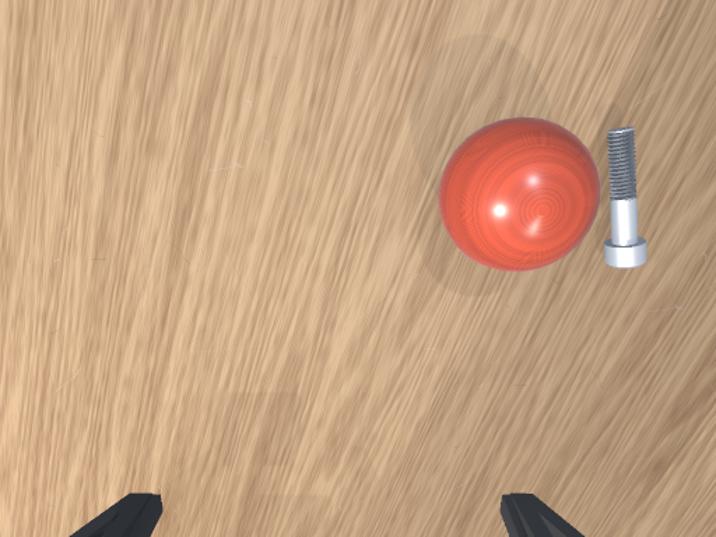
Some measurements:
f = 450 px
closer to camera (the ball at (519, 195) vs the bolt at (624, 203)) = the ball
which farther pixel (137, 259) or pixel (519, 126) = pixel (137, 259)
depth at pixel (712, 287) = 25 centimetres
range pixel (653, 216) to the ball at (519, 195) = 11 centimetres
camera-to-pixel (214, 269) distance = 25 centimetres
